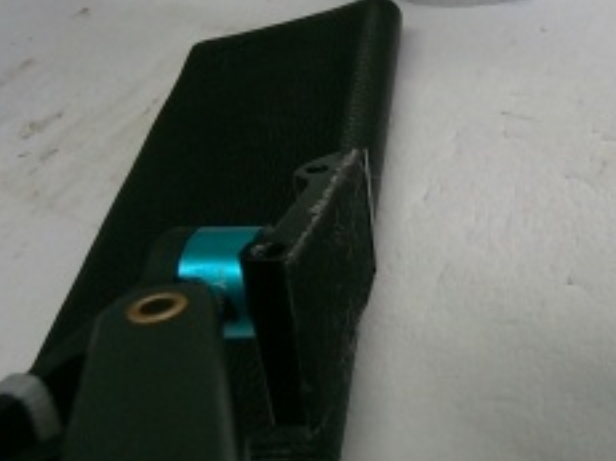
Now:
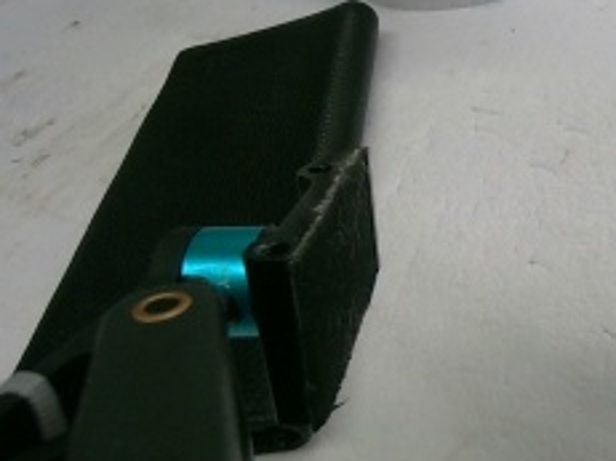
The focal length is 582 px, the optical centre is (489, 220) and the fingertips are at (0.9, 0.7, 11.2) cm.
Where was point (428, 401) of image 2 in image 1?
[460, 431]
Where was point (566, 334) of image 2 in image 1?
[609, 363]
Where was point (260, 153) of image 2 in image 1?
[278, 156]
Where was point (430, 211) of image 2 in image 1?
[459, 223]
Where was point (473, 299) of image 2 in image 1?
[507, 321]
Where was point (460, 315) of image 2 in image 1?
[493, 338]
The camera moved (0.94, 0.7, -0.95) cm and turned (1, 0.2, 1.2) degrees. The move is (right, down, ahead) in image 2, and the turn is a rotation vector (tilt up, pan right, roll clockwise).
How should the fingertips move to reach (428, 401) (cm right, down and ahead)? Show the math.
Same point in image 1: (460, 431)
Lens distortion: small
Without the rotation = (460, 431) rotated by (-1, -0.2, -1.2) degrees = (462, 443)
Disparity in y = 443 - 401 = 42 px
Pixels from centre = 443 - 220 = 223 px
Depth = (focal length * move down - pixels from centre * move ahead) / disparity = (582 * 0.7 - 223 * (-0.95)) / 42 = (407.4 - (-211.85)) / 42 = 619.25 / 42 = 14.7 cm
Right of the camera = (x - centre x) * depth / focal length = (428 - 489) * 14.7 / 582 = -1.5 cm
Down from the camera = (y - centre y) * depth / focal length = (401 - 220) * 14.7 / 582 = 4.6 cm
From the fingertips = (right, down, depth) - fingertips = (-1.5, 4.6, 14.7) - (0.9, 0.7, 11.2) = (-2.4, 3.9, 3.5) cm
If I closed now, would that point be between the fingertips? no
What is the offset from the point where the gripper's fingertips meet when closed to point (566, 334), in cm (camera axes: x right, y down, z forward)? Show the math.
Same point in image 1: (609, 363)
Lens distortion: small
Without the rotation = (609, 363) rotated by (-1, -0.2, -1.2) degrees = (610, 371)
Disparity in x = 610 - 566 = 44 px
Pixels from centre = 610 - 489 = 121 px
Depth = (focal length * move right - pixels from centre * move ahead) / disparity = (582 * 0.94 - 121 * (-0.95)) / 44 = (547.08 - (-114.95)) / 44 = 662.03 / 44 = 15.0 cm
Right of the camera = (x - centre x) * depth / focal length = (566 - 489) * 15.0 / 582 = 2.0 cm
Down from the camera = (y - centre y) * depth / focal length = (334 - 220) * 15.0 / 582 = 2.9 cm
From the fingertips = (right, down, depth) - fingertips = (2.0, 2.9, 15.0) - (0.9, 0.7, 11.2) = (1.1, 2.2, 3.8) cm
If I closed now, would that point be between the fingertips? no
